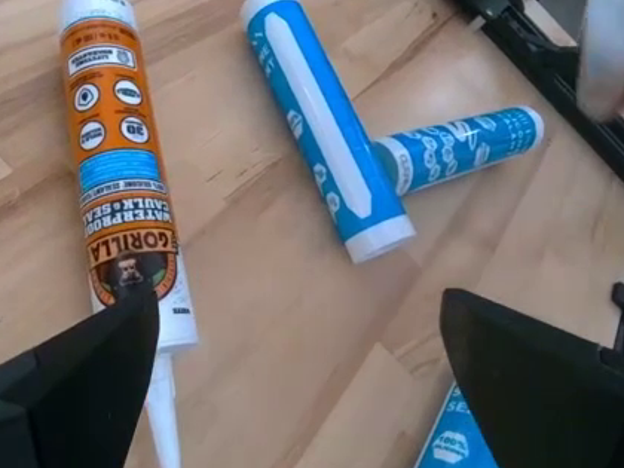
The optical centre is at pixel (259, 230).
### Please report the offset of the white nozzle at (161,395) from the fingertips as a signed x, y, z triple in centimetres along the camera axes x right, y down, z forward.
(-5.7, 6.0, 12.1)

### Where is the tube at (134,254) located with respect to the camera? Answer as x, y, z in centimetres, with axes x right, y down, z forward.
(-6.0, 1.2, 23.3)

